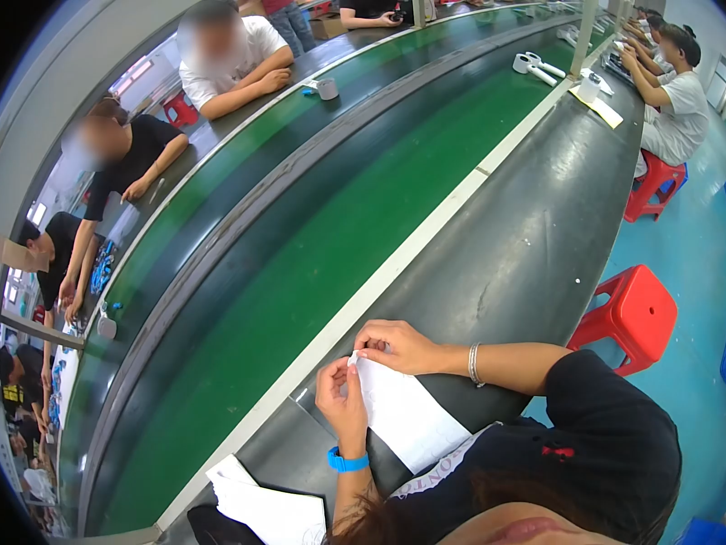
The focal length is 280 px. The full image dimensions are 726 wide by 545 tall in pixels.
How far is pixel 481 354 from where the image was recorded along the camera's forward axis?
35.1cm

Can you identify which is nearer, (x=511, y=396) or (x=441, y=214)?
(x=511, y=396)

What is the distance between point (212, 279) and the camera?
0.551m

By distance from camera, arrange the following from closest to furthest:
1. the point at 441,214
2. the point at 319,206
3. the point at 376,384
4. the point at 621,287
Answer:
the point at 376,384 → the point at 441,214 → the point at 319,206 → the point at 621,287

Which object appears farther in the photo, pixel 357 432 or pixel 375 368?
pixel 375 368

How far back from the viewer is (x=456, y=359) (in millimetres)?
356

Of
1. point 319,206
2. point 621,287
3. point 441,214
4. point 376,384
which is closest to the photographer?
point 376,384

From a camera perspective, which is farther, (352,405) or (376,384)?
(376,384)

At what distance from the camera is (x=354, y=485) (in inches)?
12.18

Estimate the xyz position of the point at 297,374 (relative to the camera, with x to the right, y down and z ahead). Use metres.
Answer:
(-0.110, 0.164, 0.424)

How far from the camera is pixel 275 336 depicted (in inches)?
18.07

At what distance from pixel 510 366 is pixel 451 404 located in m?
0.106

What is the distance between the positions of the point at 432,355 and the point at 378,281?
153mm

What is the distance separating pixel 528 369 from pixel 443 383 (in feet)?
0.424

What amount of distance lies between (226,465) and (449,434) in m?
0.407

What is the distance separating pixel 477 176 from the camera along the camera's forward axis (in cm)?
49.8

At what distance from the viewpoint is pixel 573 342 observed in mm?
860

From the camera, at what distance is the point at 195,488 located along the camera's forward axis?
0.371 meters

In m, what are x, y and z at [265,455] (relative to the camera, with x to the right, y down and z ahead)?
(-0.175, 0.308, 0.381)

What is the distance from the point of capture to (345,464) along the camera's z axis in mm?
319

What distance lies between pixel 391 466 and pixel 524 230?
0.468 m

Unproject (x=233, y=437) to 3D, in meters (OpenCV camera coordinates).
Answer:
(-0.241, 0.291, 0.399)

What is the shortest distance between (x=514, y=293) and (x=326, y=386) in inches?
13.04
